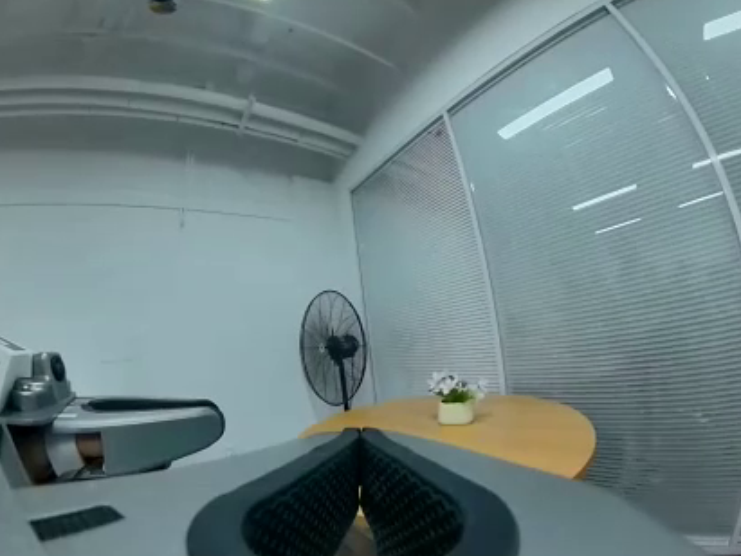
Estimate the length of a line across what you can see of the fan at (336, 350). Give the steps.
Physical size ≈ 42.7 cm
Edges: (301, 350), (365, 350)
Apparent size = 365 - 301 = 64 px
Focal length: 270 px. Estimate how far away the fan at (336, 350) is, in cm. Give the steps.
Depth = focal length · physical size / apparent size = 270 · 42.7 / 64 = 180.1 cm
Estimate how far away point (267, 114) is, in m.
1.703
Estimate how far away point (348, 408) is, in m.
1.787
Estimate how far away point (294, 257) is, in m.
2.151
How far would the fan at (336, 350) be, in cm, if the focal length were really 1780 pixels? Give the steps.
Depth = focal length · physical size / apparent size = 1780 · 42.7 / 64 = 1187.6 cm
